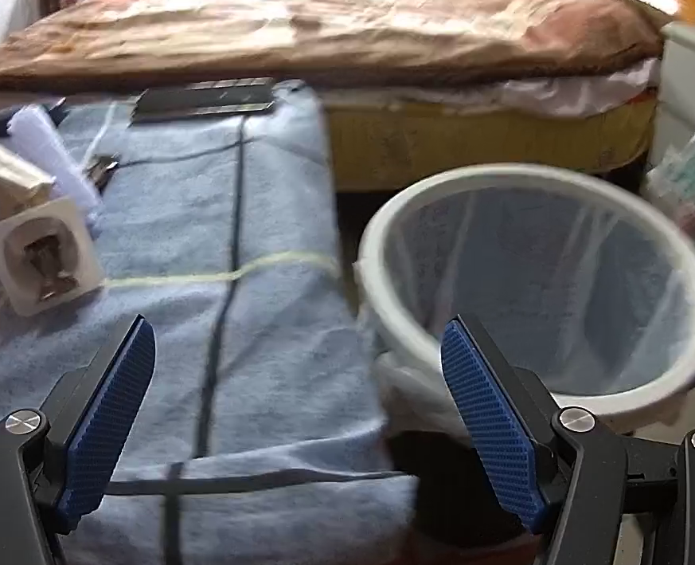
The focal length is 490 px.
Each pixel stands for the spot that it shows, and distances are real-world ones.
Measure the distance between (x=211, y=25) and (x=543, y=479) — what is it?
1.305m

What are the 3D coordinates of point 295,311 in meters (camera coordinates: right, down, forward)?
(-0.027, 0.016, 0.258)

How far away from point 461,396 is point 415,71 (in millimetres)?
821

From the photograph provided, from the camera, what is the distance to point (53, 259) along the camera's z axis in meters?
0.256

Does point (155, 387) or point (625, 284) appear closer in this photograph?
point (155, 387)

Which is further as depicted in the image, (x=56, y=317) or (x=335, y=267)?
(x=335, y=267)

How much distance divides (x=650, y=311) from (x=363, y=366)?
234 millimetres

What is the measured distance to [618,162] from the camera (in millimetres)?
918

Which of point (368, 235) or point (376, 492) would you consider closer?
point (376, 492)

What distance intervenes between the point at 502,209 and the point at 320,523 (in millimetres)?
305

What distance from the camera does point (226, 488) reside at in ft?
0.531

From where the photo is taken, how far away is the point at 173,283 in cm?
28.2

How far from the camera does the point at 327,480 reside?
16.7 centimetres

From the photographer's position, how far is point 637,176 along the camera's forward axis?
3.137 feet

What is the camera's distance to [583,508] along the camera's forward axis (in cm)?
6.3

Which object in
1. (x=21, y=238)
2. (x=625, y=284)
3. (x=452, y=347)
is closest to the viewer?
(x=452, y=347)

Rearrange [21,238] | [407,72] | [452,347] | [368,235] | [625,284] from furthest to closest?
[407,72] > [625,284] > [368,235] > [21,238] > [452,347]

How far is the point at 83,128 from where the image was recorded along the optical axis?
0.459m

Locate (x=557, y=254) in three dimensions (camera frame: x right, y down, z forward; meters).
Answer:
(0.179, -0.018, 0.392)

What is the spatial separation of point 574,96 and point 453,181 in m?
0.651

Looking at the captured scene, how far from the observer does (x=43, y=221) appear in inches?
9.54

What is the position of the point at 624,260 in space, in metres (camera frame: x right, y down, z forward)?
(0.224, -0.008, 0.353)

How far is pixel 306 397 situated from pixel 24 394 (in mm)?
141
